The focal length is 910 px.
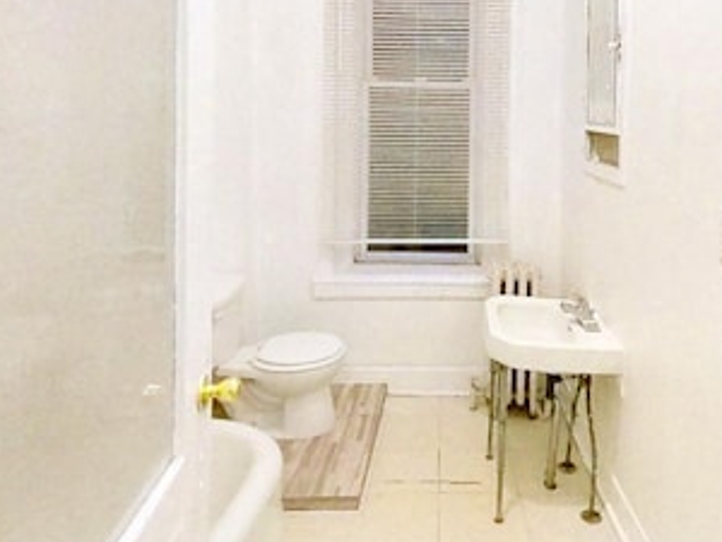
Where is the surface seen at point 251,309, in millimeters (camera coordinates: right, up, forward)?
(-544, -195, 4663)

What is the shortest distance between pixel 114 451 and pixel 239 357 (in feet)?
10.2

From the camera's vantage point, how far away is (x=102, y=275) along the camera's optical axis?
106cm

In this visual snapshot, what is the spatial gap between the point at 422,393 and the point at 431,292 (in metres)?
0.52

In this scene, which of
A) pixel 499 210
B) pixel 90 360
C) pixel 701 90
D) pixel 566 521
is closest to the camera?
pixel 90 360

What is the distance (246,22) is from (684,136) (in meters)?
2.71

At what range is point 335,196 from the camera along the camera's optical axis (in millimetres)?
4613

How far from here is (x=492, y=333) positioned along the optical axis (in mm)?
3105

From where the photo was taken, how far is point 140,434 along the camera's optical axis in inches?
47.0

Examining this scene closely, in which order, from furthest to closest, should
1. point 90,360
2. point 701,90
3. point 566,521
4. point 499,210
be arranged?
point 499,210
point 566,521
point 701,90
point 90,360

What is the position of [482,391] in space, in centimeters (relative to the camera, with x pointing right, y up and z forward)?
(61, -60, 447)

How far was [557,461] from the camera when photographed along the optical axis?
11.7ft

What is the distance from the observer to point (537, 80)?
4.49 metres

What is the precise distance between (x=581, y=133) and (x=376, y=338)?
1.51m

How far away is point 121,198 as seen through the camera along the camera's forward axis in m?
1.11

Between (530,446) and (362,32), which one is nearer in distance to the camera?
(530,446)

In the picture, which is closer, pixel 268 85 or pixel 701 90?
pixel 701 90

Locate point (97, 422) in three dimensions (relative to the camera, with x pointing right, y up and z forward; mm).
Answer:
(-294, -171, 1057)

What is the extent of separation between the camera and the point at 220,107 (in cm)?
410

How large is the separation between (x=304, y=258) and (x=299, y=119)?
2.29ft

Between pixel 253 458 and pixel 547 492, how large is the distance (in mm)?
1157

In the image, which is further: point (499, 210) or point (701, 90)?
point (499, 210)

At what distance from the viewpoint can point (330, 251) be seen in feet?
15.5
